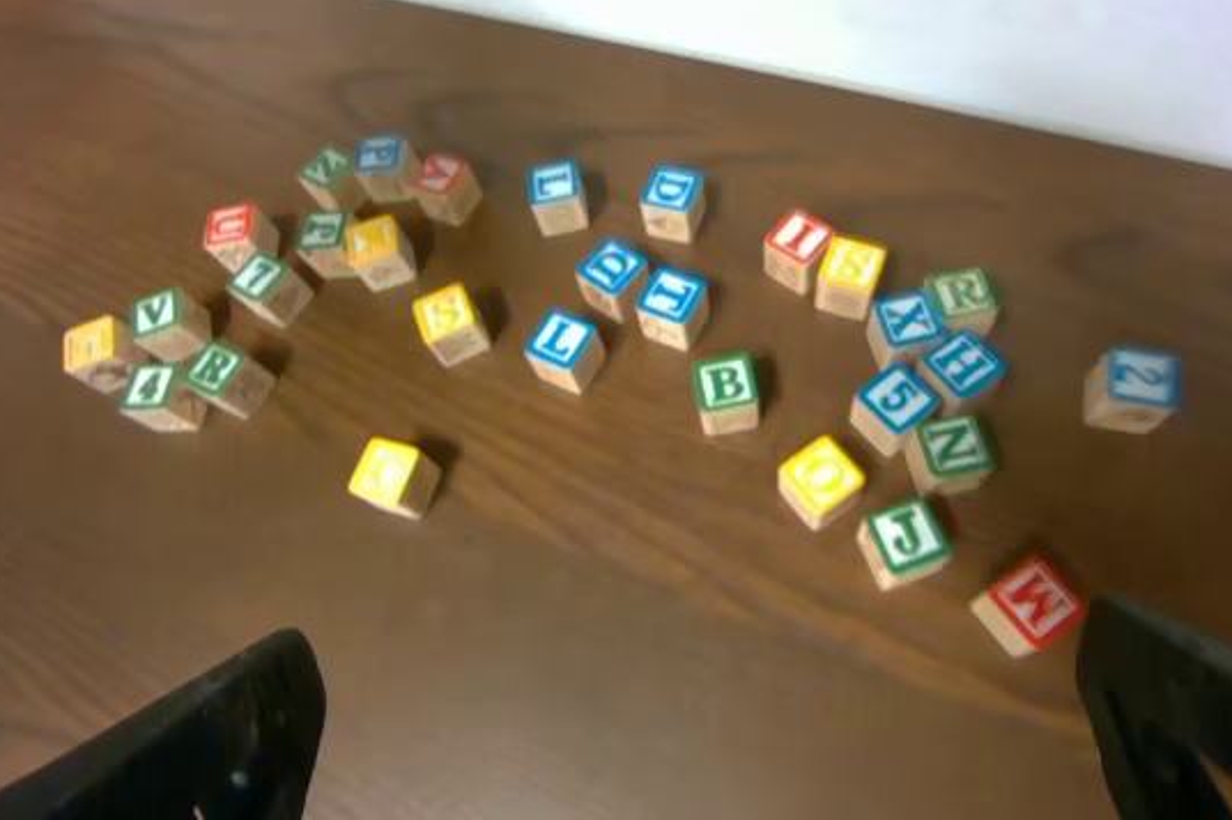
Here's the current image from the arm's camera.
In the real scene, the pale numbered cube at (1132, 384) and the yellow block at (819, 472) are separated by 0.156 m, point to point.
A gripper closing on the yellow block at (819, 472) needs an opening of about 0.029 m.
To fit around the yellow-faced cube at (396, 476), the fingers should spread 0.039 m.
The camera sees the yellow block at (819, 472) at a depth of 0.357 m.
